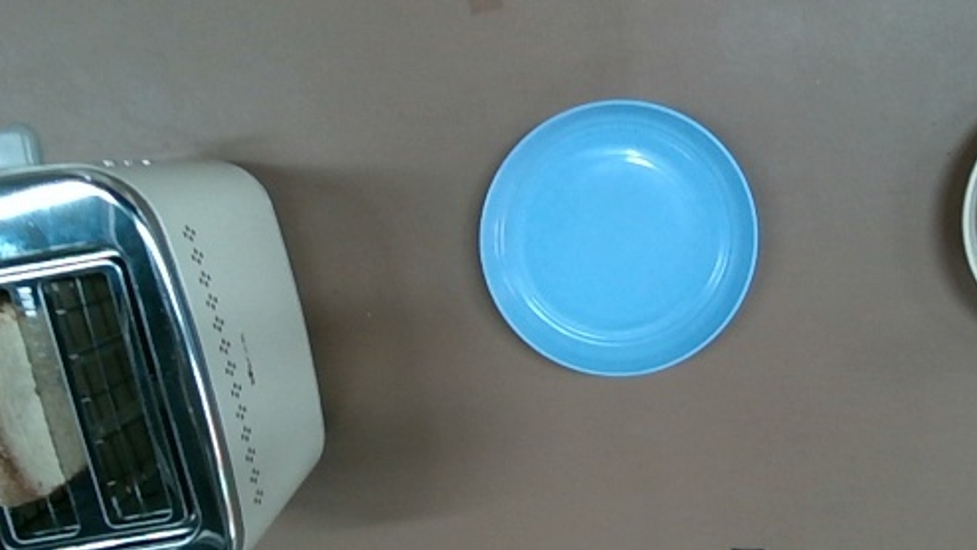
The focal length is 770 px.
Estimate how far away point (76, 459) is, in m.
0.412
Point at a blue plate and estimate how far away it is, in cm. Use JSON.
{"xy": [618, 222], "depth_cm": 56.4}
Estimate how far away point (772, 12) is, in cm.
54.6
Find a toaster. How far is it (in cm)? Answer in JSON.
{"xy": [151, 270], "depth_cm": 39.2}
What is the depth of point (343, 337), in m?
0.586
